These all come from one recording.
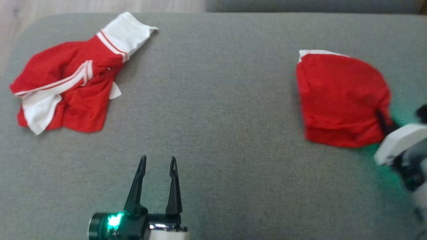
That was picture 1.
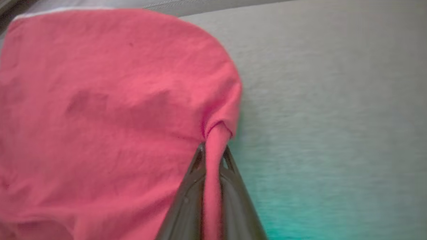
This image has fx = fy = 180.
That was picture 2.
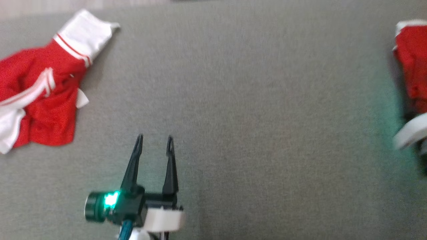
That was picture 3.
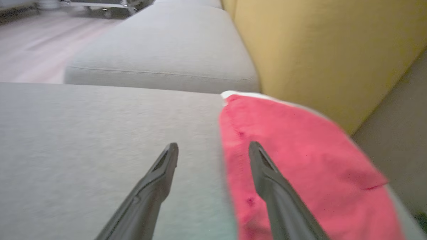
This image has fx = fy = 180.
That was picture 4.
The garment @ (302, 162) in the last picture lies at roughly 6.1 in from the camera.
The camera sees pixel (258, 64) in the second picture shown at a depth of 6.6 in.
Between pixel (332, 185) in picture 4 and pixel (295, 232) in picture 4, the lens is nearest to pixel (295, 232) in picture 4.
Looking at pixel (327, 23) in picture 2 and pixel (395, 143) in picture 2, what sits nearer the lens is pixel (395, 143) in picture 2.
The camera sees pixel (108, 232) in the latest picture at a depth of 2.2 in.
